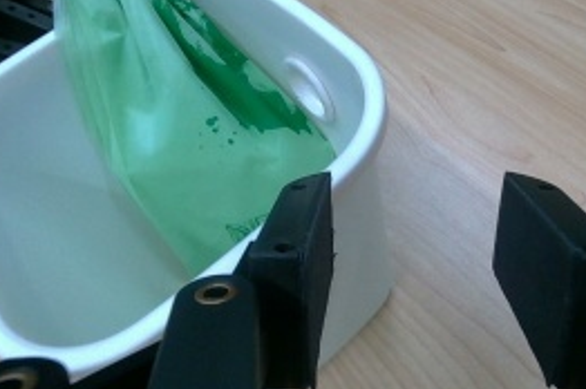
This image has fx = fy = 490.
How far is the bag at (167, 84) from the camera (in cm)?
18.2
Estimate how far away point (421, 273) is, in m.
0.274
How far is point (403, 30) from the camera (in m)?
0.373
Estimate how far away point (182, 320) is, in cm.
6.3
